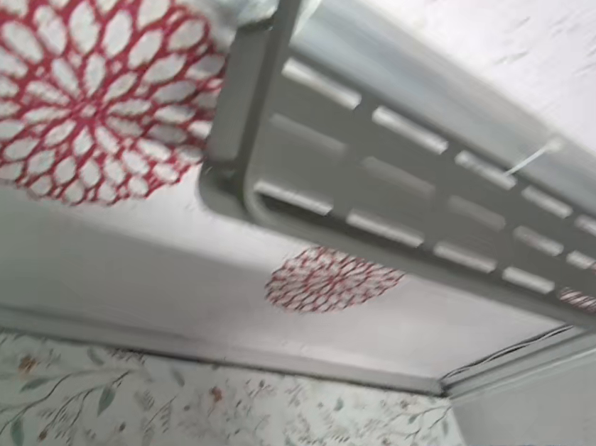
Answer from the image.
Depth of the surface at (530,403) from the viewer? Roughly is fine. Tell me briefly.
From the viewpoint of this photo, the surface at (530,403) is 91 cm away.
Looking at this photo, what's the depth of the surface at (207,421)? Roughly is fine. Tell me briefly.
The distance between the lens and the surface at (207,421) is 56 cm.
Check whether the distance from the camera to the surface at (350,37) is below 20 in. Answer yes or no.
Yes
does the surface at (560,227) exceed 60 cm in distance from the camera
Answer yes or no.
No
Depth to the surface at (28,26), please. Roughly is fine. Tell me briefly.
The surface at (28,26) sits 25 cm from the camera.
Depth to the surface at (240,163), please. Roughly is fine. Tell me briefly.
The depth of the surface at (240,163) is 23 cm.
